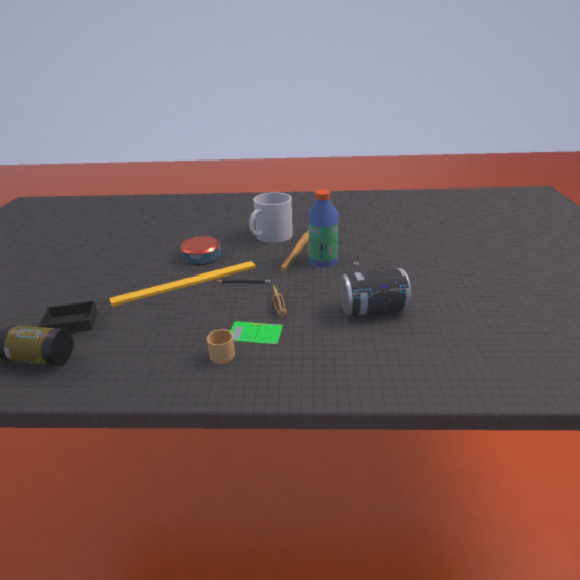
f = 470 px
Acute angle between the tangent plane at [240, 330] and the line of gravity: 90 deg
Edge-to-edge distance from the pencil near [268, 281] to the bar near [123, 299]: 1.5 centimeters
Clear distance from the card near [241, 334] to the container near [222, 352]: 2.1 centimeters
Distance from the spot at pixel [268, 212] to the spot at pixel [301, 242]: 10.2 centimeters
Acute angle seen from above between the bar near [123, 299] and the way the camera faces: 63 deg
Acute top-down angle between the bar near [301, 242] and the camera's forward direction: 20 deg
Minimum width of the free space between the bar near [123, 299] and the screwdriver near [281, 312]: 10.5 centimeters
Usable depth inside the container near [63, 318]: 2.2 centimeters
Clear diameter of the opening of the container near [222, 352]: 3.7 centimeters
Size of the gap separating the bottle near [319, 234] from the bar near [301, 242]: 3.1 centimeters
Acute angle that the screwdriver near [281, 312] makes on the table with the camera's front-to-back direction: 8 deg
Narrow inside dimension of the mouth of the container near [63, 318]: 6.0 centimeters
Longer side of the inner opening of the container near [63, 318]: 7.9 centimeters
